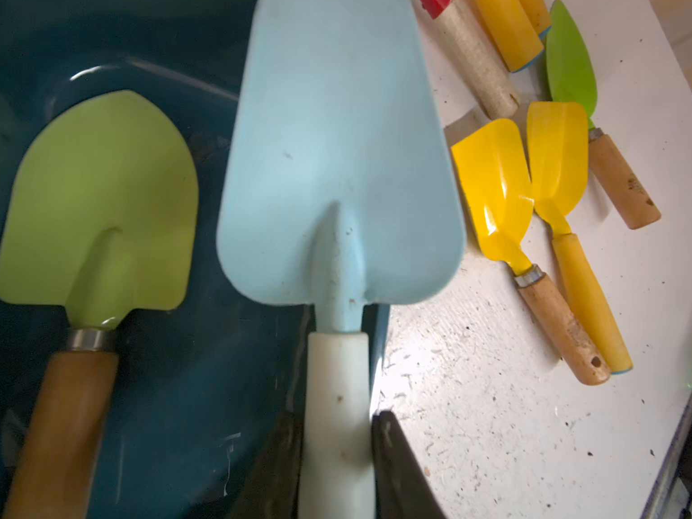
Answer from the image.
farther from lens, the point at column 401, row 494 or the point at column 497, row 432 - The point at column 497, row 432
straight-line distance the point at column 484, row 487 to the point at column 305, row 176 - 9.1 inches
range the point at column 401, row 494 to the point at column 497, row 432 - 7.7 inches
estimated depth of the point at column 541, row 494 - 9.0 inches
